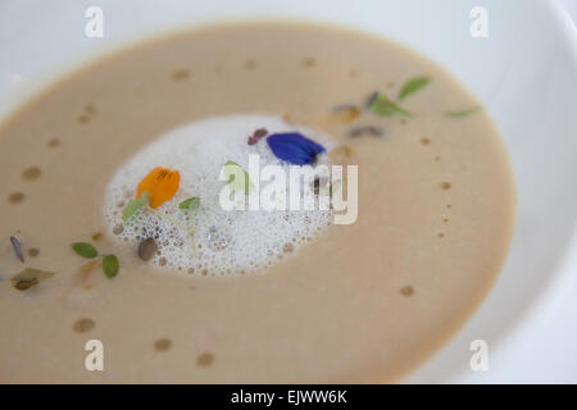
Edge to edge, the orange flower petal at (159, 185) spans 0.8 cm.
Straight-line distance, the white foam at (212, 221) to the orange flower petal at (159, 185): 1.7 cm.
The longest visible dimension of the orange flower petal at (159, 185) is 1.1 cm.
